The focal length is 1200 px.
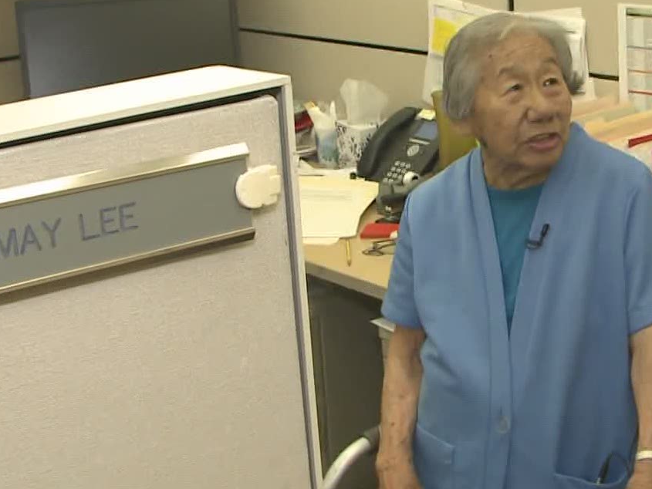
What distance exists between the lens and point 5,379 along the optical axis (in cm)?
47

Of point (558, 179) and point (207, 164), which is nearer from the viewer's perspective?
point (207, 164)

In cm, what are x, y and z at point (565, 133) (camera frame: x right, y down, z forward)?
(35, -16, 173)

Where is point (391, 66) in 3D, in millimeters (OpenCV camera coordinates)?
(160, -435, 2916)

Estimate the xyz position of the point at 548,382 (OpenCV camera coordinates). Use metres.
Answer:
(0.31, 0.19, 1.66)

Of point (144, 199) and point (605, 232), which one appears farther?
point (605, 232)

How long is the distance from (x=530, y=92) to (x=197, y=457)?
1.31m

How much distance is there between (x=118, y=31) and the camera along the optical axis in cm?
292

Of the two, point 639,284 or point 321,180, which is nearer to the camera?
point 639,284

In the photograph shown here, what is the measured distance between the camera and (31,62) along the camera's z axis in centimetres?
288

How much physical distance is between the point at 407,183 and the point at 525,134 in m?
0.85

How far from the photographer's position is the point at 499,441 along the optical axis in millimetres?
1689

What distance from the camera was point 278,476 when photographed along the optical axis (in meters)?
0.53

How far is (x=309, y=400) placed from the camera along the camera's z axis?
1.74ft

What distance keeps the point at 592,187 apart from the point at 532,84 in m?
0.18

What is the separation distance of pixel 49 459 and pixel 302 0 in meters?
2.75

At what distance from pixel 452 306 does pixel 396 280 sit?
0.41 feet

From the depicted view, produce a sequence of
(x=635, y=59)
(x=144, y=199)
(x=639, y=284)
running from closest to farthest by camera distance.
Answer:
(x=144, y=199) < (x=639, y=284) < (x=635, y=59)

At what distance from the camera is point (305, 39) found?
317 centimetres

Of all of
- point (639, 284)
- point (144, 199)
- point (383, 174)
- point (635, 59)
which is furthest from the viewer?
point (383, 174)

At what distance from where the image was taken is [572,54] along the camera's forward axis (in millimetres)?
1952

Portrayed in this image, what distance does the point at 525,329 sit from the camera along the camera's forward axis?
5.49 ft

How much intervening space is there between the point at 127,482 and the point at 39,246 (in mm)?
105
